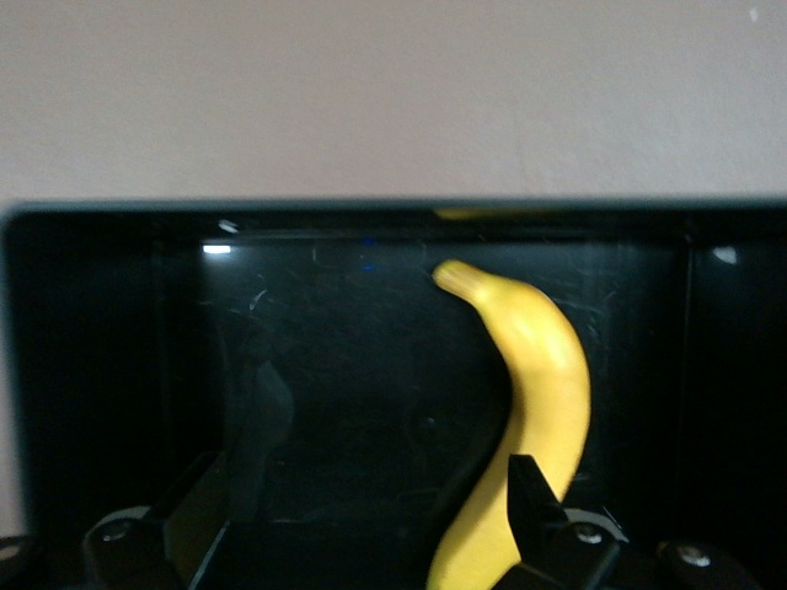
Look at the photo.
the banana @ 534,337 left/right from fingers = right 78 mm
hand-cam up/down offset from the gripper axis to the banana @ 534,337 = up 37 mm
the banana @ 534,337 forward distance from tips along the approach axis = 77 mm
